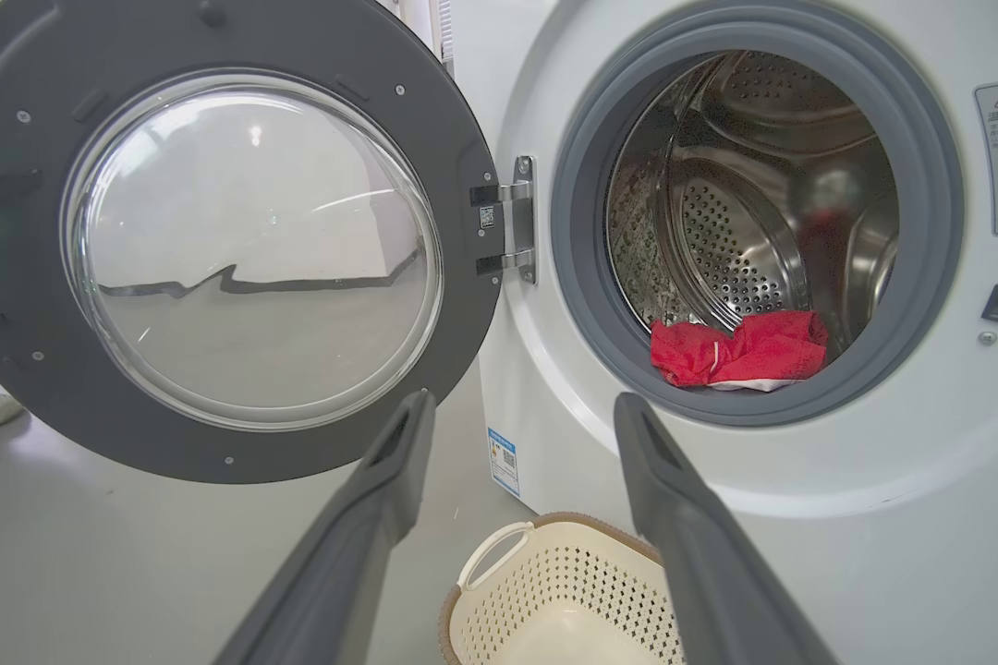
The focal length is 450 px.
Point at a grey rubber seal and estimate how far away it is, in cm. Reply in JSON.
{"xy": [799, 30], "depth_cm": 27.7}
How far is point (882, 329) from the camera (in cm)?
29.9
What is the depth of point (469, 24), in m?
0.455
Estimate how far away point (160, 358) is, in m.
0.375
